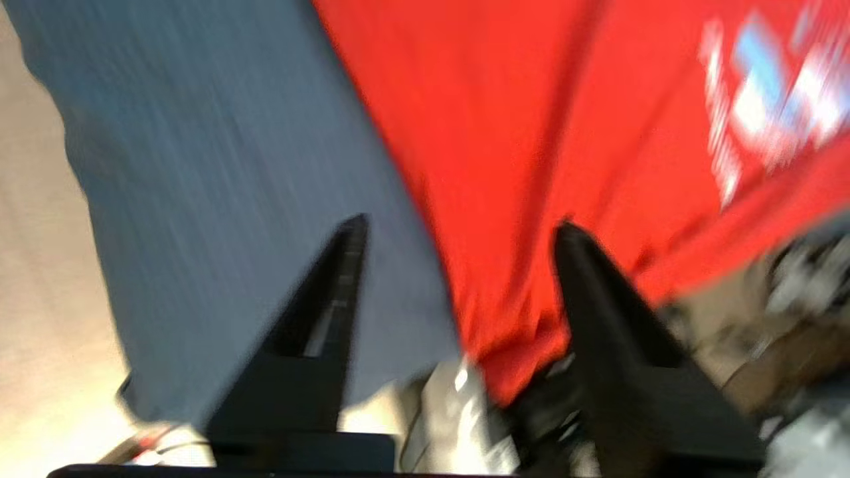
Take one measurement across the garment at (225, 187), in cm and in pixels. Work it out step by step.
Real size ≈ 13.7 cm
Edge pixels: (93, 228), (379, 141)
Size in the image = √((379 - 93)² + (228 - 141)²) = 299 px
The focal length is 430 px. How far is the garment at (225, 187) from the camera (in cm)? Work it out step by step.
Distance = focal length · real size / size in the image = 430 · 13.7 / 299 = 19.7 cm
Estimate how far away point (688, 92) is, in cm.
25.7
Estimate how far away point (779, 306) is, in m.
1.109
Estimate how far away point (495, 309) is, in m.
0.240
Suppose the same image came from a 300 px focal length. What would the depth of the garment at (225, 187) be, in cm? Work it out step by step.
Distance = focal length · real size / size in the image = 300 · 13.7 / 299 = 13.7 cm
